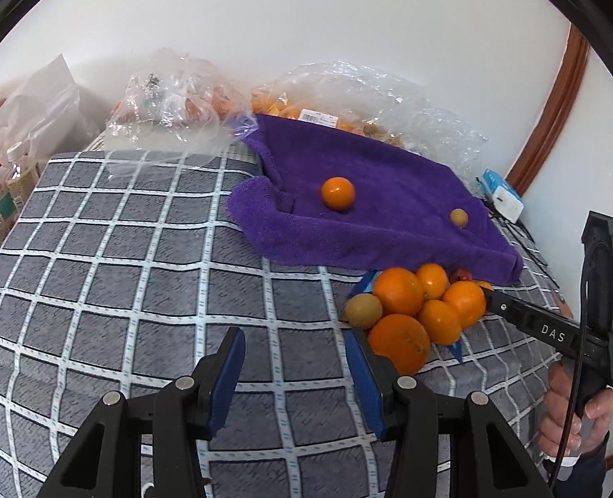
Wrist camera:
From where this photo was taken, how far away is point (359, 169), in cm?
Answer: I'd say 32.4 cm.
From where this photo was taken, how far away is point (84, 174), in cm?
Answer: I'd say 17.4 cm.
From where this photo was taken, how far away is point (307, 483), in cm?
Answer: I'd say 8.6 cm.
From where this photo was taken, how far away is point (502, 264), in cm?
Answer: I'd say 24.5 cm.
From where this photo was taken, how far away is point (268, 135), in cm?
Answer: I'd say 28.1 cm.
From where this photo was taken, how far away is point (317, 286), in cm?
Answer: I'd say 17.9 cm.
